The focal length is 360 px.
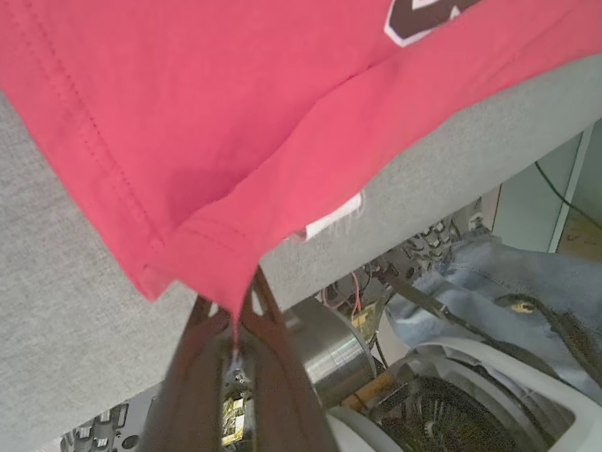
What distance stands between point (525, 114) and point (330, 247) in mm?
178

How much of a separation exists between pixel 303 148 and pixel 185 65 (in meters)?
0.050

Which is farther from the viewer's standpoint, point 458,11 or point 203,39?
point 458,11

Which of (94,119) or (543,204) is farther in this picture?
(543,204)

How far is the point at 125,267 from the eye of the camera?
130 mm

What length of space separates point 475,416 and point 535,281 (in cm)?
53.3

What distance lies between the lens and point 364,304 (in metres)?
0.672

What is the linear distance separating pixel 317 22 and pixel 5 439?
230 millimetres

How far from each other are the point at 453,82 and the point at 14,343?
0.214 metres

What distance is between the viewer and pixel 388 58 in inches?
6.21

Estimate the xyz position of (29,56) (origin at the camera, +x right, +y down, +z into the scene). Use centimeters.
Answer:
(-7.2, -4.6, 8.5)

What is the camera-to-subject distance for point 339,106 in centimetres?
14.2

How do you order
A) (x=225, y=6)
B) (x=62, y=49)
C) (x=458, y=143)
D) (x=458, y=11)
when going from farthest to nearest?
(x=458, y=143) > (x=458, y=11) > (x=225, y=6) > (x=62, y=49)

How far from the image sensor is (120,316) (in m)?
0.145

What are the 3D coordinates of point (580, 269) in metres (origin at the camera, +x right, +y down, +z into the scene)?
(0.509, 0.082, 0.735)

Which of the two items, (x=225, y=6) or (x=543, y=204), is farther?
(x=543, y=204)

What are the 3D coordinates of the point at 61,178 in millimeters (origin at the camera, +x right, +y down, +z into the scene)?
(-76, -16, 103)

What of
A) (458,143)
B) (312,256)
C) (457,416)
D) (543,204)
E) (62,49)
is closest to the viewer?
(62,49)

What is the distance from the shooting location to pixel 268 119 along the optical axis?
0.136 metres

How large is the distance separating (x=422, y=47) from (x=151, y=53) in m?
0.114

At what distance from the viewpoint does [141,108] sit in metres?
0.108

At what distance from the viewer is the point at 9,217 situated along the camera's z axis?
0.099m

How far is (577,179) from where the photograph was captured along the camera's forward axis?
99.5 centimetres
